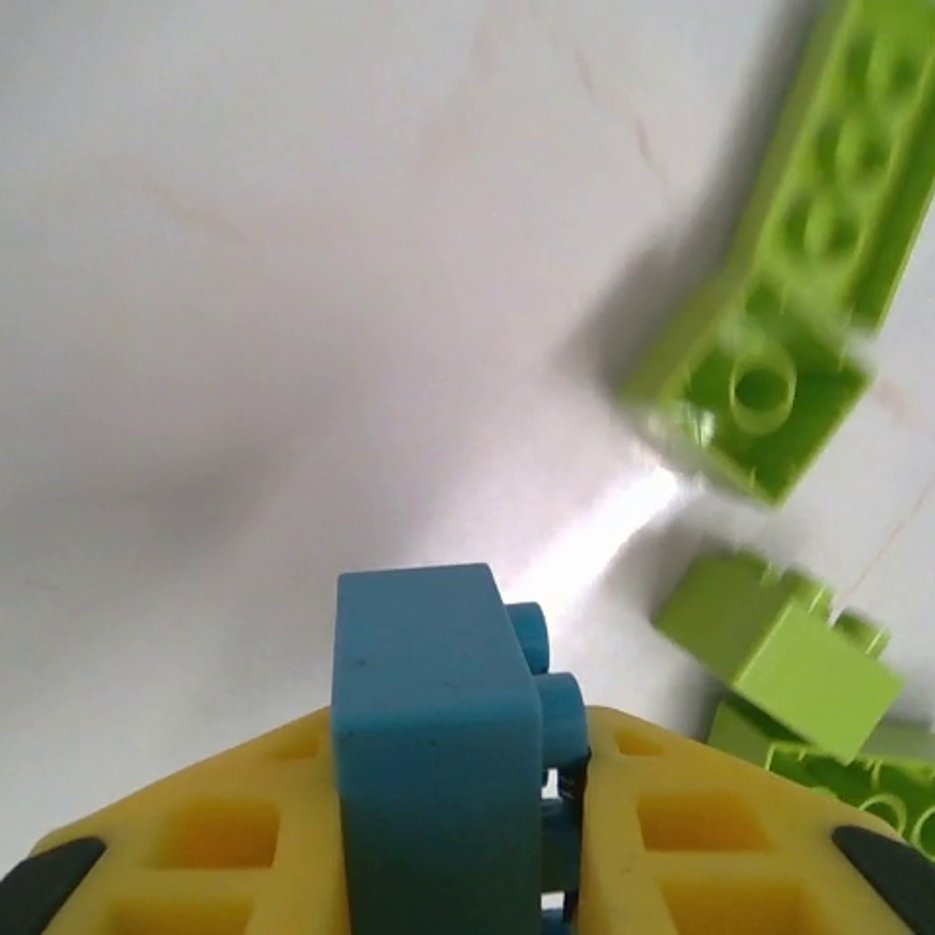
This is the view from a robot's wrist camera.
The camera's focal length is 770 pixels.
The lime green lego @ [750, 618] has a width of 2.4 cm.
The segment joining the blue lego @ [450, 711] and the lime green lego @ [750, 618] has a length of 9.3 cm.
Measured from the camera, the farther of the blue lego @ [450, 711] and the wider lime brick @ [893, 67] is the wider lime brick.
